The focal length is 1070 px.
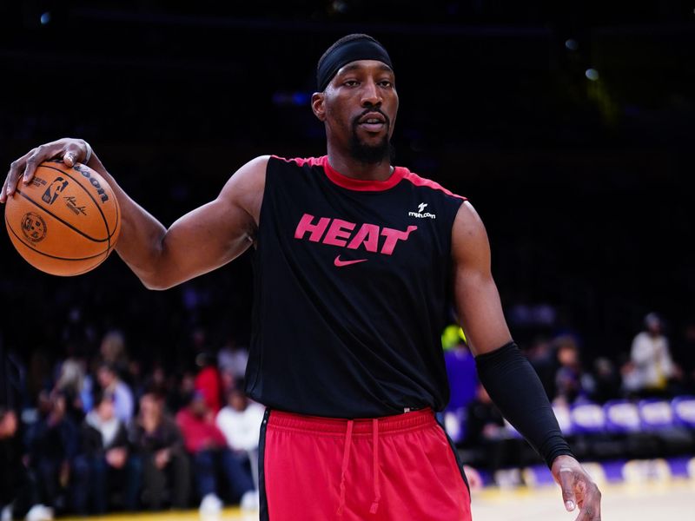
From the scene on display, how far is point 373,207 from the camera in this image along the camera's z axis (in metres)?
3.16

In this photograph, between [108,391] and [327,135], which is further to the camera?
[108,391]

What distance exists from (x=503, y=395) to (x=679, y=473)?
34.9 ft

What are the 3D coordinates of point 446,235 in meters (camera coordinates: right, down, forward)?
(0.30, -0.07, 3.19)

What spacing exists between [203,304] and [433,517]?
1422 centimetres

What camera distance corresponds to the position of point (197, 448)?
10.5 m

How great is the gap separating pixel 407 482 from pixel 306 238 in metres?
0.75

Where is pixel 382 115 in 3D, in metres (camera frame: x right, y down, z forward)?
(0.10, -0.43, 3.16)

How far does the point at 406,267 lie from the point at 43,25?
1204 centimetres

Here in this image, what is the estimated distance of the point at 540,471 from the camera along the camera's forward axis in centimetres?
1249

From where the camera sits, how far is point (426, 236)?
124 inches

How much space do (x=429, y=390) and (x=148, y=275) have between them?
3.14 feet

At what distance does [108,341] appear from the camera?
1344cm

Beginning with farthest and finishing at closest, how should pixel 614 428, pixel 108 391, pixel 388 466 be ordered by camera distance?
pixel 614 428, pixel 108 391, pixel 388 466

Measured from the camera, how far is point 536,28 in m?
16.5

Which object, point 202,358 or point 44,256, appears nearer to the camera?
point 44,256

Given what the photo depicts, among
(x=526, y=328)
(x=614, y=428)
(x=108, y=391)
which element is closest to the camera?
(x=108, y=391)

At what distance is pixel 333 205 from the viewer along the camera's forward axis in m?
3.17

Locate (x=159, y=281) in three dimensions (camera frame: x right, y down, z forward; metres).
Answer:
(-0.59, 0.07, 3.35)

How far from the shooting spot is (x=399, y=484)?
2951 millimetres

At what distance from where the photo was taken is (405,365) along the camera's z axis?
302cm

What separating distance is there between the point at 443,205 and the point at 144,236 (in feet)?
3.04

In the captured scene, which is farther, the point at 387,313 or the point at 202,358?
the point at 202,358
